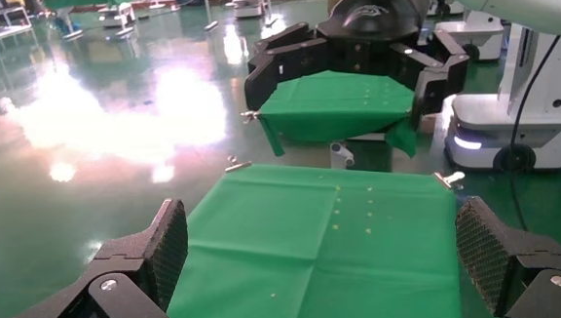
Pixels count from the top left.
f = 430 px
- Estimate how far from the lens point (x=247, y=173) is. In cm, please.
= 119.6
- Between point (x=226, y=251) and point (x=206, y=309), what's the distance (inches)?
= 6.4
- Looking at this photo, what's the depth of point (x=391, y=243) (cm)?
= 85.4
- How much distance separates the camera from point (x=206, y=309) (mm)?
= 749
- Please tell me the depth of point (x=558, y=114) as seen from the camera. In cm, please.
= 228.5
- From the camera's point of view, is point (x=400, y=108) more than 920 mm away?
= yes
